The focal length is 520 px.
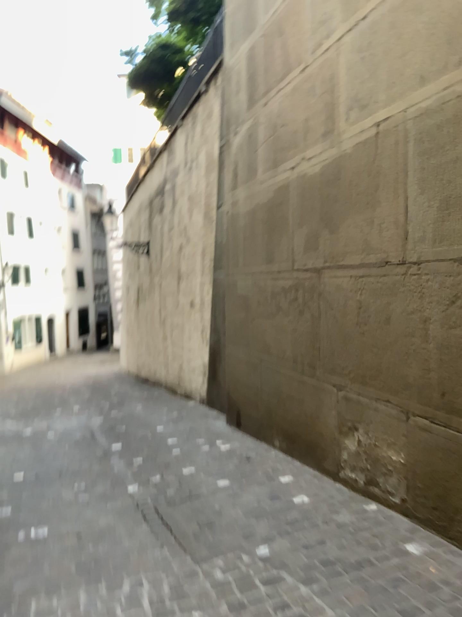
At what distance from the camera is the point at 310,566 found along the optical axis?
2.58 m

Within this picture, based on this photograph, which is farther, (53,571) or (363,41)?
(363,41)

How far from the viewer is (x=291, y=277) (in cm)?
437

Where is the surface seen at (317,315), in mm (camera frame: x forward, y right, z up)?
(3969, 675, -108)

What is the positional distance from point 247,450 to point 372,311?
7.17 ft

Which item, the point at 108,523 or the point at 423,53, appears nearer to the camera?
the point at 423,53

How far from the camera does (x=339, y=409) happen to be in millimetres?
3750

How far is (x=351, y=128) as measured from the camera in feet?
11.1

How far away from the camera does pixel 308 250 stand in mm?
4055

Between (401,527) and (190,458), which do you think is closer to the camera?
(401,527)

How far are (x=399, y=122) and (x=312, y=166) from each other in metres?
1.03

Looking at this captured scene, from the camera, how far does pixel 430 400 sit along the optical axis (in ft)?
9.29

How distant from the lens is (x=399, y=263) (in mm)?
3004

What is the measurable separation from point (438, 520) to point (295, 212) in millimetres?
2452

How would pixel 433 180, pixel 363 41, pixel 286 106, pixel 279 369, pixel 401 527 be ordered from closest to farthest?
pixel 433 180 → pixel 401 527 → pixel 363 41 → pixel 286 106 → pixel 279 369

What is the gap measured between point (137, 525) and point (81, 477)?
52.9 inches

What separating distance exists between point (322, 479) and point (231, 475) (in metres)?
0.75

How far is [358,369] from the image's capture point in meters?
3.47

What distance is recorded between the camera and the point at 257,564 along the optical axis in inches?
105

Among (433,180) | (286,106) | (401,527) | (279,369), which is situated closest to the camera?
(433,180)

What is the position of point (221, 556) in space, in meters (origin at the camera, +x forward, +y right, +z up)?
(2.79, -0.05, -1.38)

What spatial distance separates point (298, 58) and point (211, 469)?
3447mm

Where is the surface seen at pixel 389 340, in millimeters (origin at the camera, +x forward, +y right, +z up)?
(3129, 971, -231)
